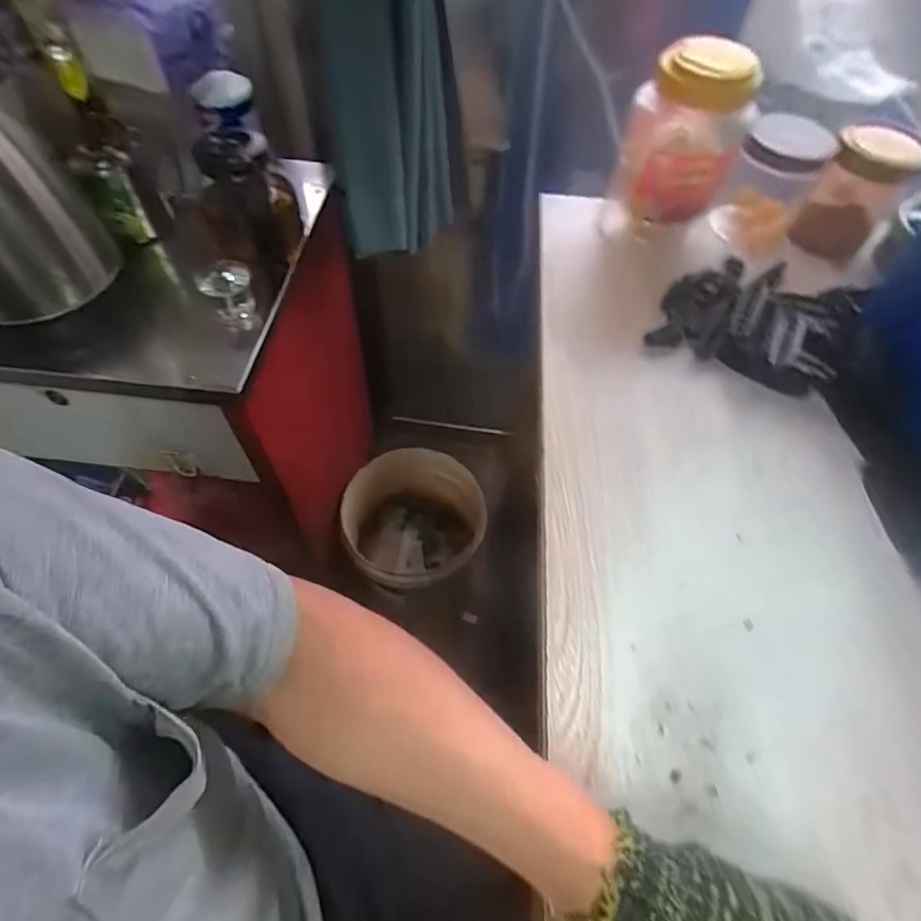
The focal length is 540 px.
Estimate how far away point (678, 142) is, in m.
0.49
